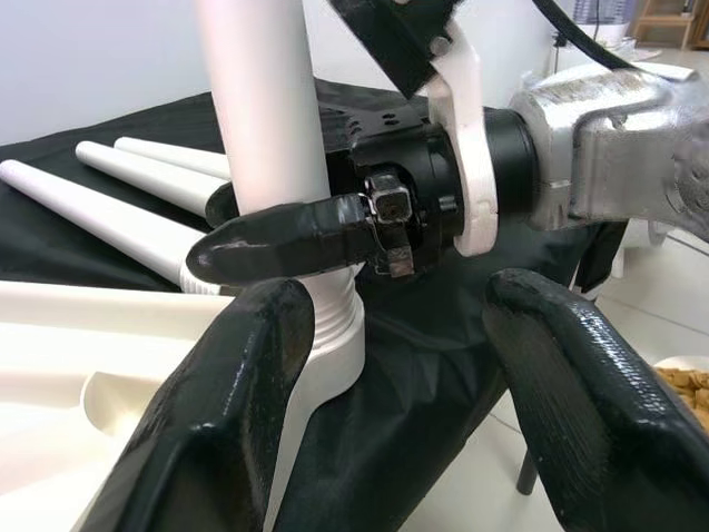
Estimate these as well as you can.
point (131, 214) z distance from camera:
29.4 centimetres.
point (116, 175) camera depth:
42.4 centimetres.
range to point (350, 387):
23.1 centimetres.
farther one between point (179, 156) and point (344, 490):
Point (179, 156).
